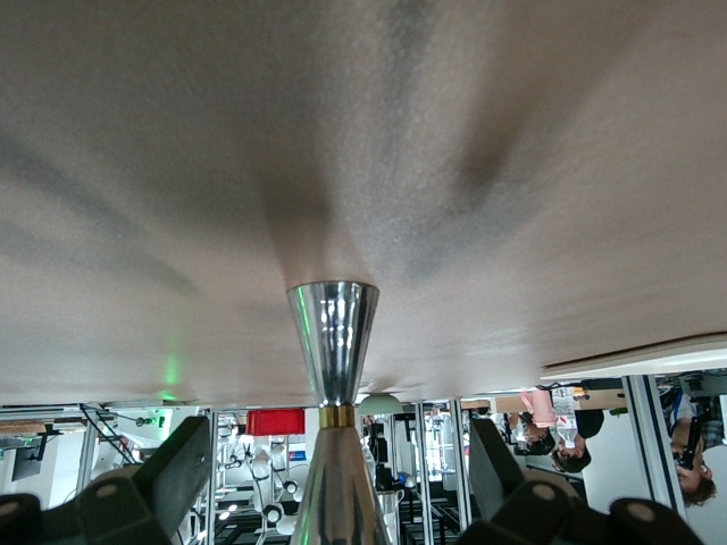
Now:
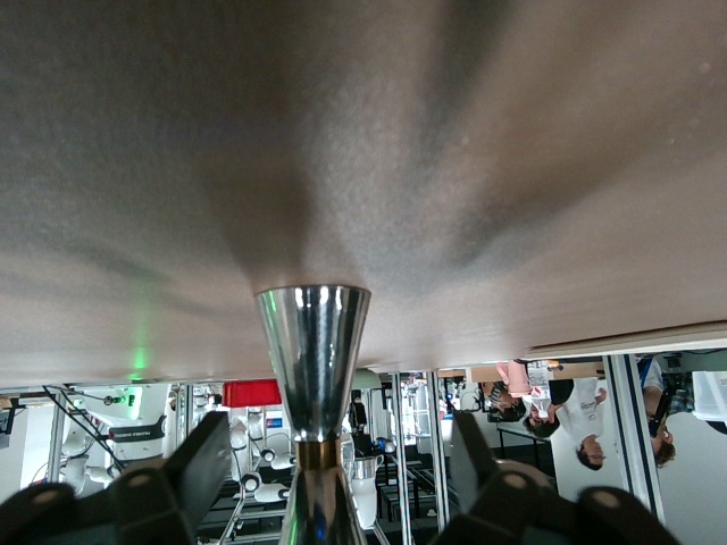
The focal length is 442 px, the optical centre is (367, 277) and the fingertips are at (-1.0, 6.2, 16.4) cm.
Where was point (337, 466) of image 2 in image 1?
[352, 428]
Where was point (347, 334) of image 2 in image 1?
[360, 320]
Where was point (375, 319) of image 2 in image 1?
[386, 324]
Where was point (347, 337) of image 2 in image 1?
[360, 323]
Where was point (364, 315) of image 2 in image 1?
[374, 306]
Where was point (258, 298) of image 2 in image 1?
[290, 293]
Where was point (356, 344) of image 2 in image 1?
[367, 330]
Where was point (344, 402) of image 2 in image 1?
[357, 380]
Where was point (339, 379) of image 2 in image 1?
[353, 356]
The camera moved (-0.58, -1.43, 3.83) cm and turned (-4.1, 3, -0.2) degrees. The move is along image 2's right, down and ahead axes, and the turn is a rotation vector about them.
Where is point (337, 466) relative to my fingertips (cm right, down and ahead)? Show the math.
Match in image 1: (352, 428)
Lens distortion: small
Without the rotation = (352, 428) rotated by (4.1, -3, 0.2) degrees = (329, 394)
Shift in y = 394 − 466 = -72 px
Pixels from centre = 394 − 277 = 117 px
Depth = (focal length × move down − pixels from centre × move ahead) ÷ shift = (442 × (-1.43) − 117 × 3.83) ÷ (-72) = (-632.06 − 448.11) ÷ (-72) = -1080.17 ÷ (-72) = 15.0 cm
Right of the camera = (x − centre x) × depth ÷ focal length = (337 − 367) × 15.0 ÷ 442 = -1.0 cm
Down from the camera = (y − centre y) × depth ÷ focal length = (466 − 277) × 15.0 ÷ 442 = 6.4 cm
From the fingertips = (right, down, depth) − fingertips = (-1.0, 6.4, 15.0) − (-1.0, 6.2, 16.4) = (0.0, 0.2, -1.4) cm
If I closed now, would that point be between the fingertips? yes
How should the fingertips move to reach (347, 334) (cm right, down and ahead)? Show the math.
Match in image 1: (360, 320)
Lens distortion: small
Without the rotation = (360, 320) rotated by (4.1, -3, 0.2) degrees = (337, 288)
Shift in y = 288 − 334 = -46 px
Pixels from centre = 288 − 277 = 11 px
Depth = (focal length × move down − pixels from centre × move ahead) ÷ shift = (442 × (-1.43) − 11 × 3.83) ÷ (-46) = (-632.06 − 42.13) ÷ (-46) = -674.19 ÷ (-46) = 14.7 cm
Right of the camera = (x − centre x) × depth ÷ focal length = (347 − 367) × 14.7 ÷ 442 = -0.7 cm
Down from the camera = (y − centre y) × depth ÷ focal length = (334 − 277) × 14.7 ÷ 442 = 1.9 cm
From the fingertips = (right, down, depth) − fingertips = (-0.7, 1.9, 14.7) − (-1.0, 6.2, 16.4) = (0.3, -4.3, -1.7) cm
If I closed now, would that point be between the fingertips? no
